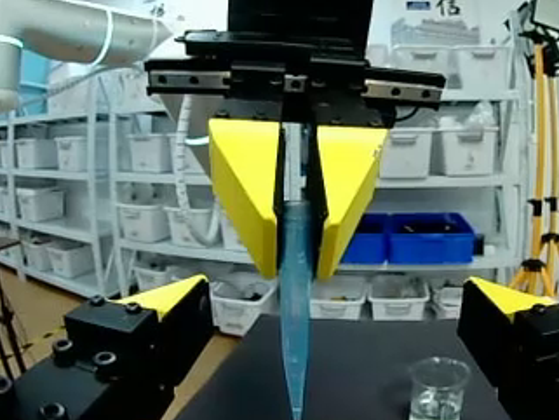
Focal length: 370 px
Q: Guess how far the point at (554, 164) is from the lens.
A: The depth is 154.1 cm.
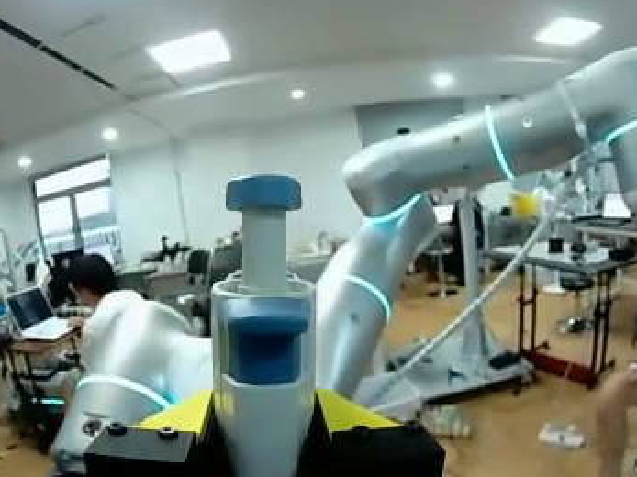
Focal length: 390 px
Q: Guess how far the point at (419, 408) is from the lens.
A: The depth is 167.5 cm.
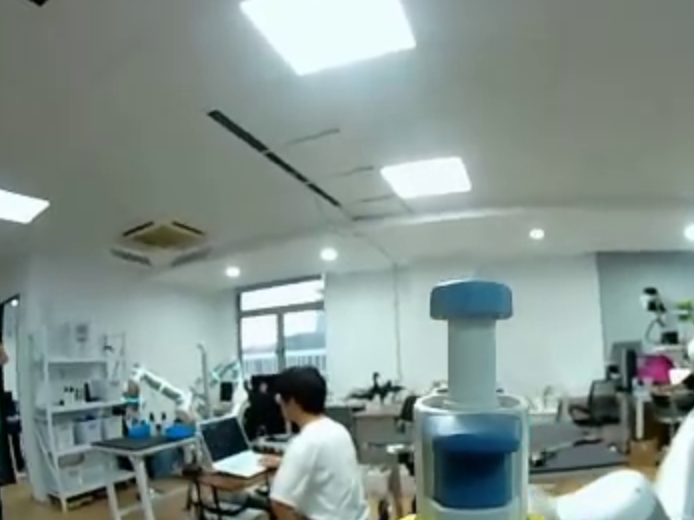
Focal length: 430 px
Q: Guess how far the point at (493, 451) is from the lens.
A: The depth is 6.8 cm.
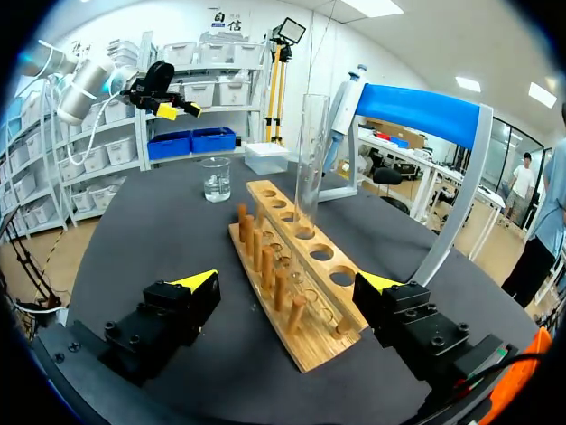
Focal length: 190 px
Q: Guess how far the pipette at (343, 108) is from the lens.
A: The depth is 27.9 cm.
